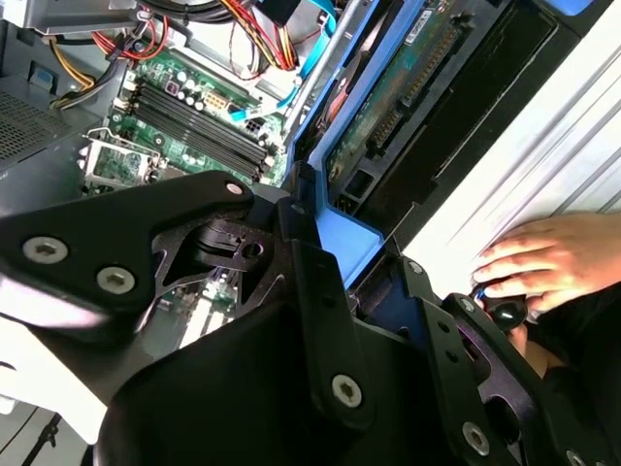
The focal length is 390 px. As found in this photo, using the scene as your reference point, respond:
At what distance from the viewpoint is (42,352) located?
0.063m

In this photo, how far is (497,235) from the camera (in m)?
0.439

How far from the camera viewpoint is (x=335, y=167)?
15.6 centimetres

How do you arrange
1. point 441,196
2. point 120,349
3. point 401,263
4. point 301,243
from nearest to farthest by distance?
point 120,349
point 301,243
point 401,263
point 441,196

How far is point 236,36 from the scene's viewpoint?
0.339 meters

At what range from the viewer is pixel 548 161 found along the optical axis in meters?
0.394

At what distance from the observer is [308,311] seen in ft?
0.252

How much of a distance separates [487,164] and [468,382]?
36.7 cm

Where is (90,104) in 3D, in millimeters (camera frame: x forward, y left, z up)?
(376, 216, 125)

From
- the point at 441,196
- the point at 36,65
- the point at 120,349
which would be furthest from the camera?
the point at 36,65

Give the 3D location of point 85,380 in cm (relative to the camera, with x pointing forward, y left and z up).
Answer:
(6.2, 3.6, -2.4)

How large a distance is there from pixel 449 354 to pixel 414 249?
0.377 metres

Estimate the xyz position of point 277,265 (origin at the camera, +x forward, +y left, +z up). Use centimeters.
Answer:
(9.9, 0.8, -0.9)

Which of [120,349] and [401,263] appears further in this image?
[401,263]

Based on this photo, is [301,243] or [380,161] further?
[380,161]

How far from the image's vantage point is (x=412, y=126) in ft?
0.422

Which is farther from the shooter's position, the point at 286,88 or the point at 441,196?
the point at 286,88

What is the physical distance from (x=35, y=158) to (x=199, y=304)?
9.44 inches

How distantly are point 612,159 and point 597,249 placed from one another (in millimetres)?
94

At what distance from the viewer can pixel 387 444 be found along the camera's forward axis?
0.218ft

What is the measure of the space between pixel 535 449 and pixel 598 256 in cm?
38.1

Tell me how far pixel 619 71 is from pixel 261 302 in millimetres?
422

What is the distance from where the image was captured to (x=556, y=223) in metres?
0.407
